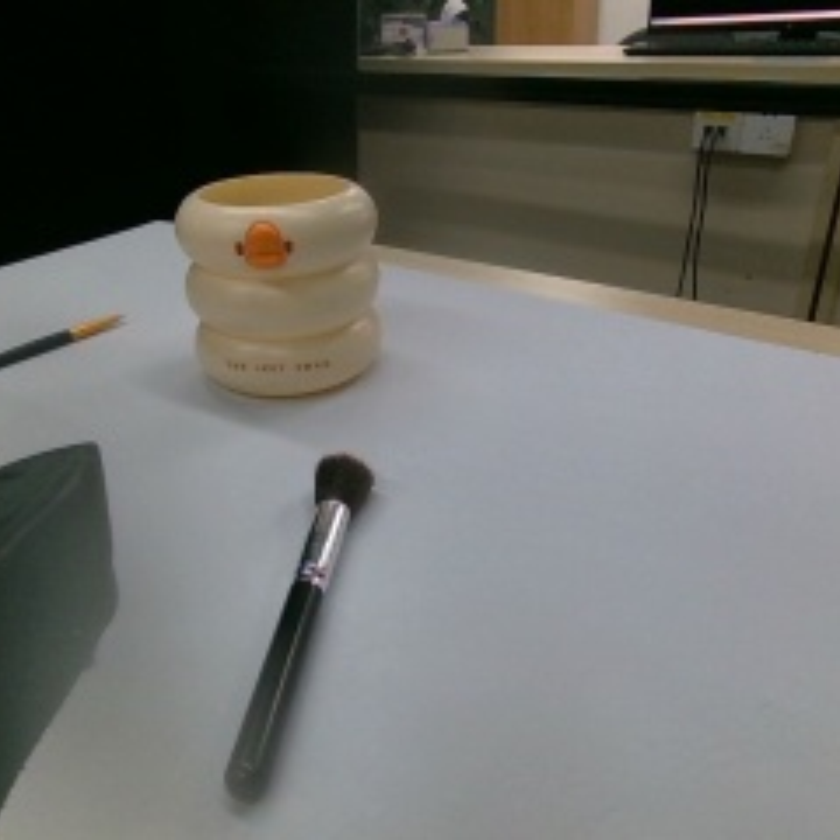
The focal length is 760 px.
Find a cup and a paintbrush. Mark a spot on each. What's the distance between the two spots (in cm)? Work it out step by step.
Cup: at (274, 306), depth: about 36.5 cm
Paintbrush: at (1, 362), depth: about 44.7 cm
Offset in the image plane: about 17.8 cm
Depth offset = 44.7 - 36.5 = 8.2 cm
Distance = sqrt(offset in the image plane^2 + depth offset^2) = sqrt(17.8^2 + 8.2^2) = 19.6 cm
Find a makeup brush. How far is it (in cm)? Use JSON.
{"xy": [292, 645], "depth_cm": 23.2}
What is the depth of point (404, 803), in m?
0.194
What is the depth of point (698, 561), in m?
0.273
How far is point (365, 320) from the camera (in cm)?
40.5
